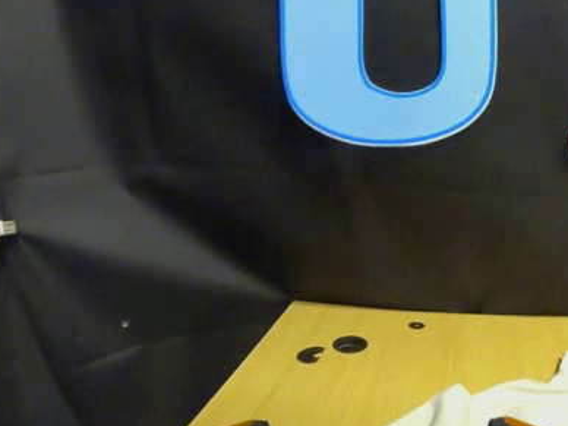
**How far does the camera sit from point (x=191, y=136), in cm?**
72.1 centimetres.

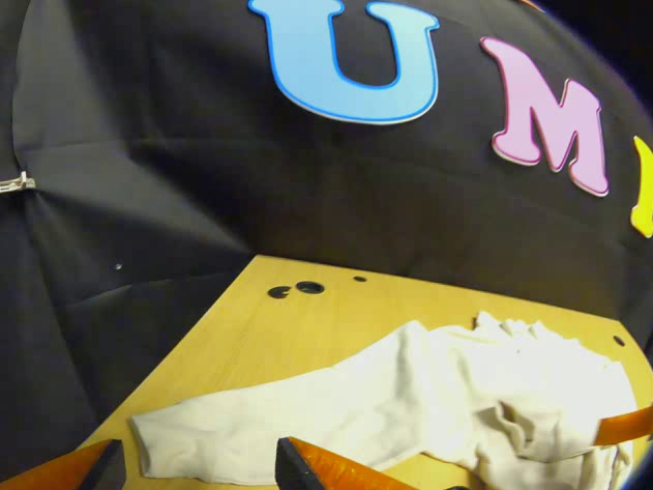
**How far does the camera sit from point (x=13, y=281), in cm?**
37.6 centimetres.

